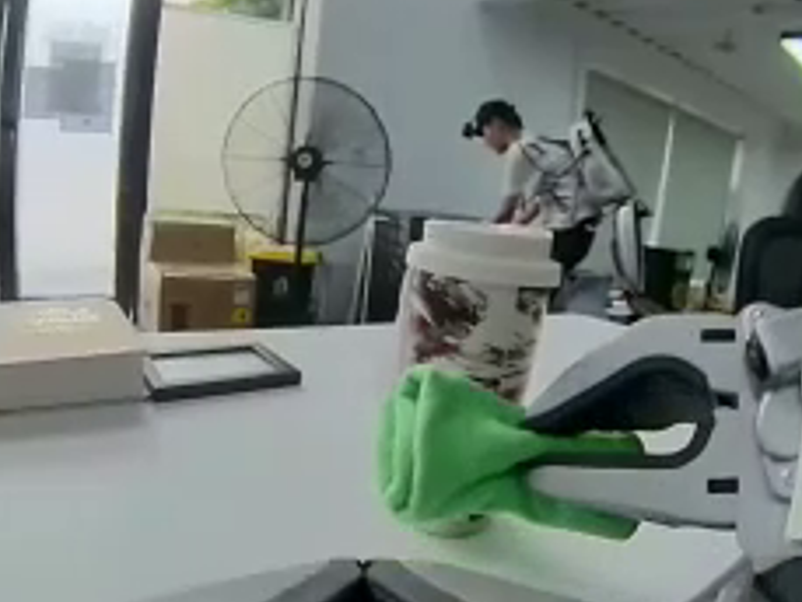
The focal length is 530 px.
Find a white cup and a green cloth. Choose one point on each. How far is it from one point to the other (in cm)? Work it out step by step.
White cup: at (478, 285), depth: about 27.3 cm
Green cloth: at (453, 442), depth: about 23.5 cm
Difference in the image plane: about 7.6 cm
Depth difference = 27.3 - 23.5 = 3.8 cm
Distance = sqrt(difference in the image plane^2 + depth difference^2) = sqrt(7.6^2 + 3.8^2) = 8.5 cm
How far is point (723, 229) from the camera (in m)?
5.551
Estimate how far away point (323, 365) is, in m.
0.601
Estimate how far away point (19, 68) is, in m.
2.464
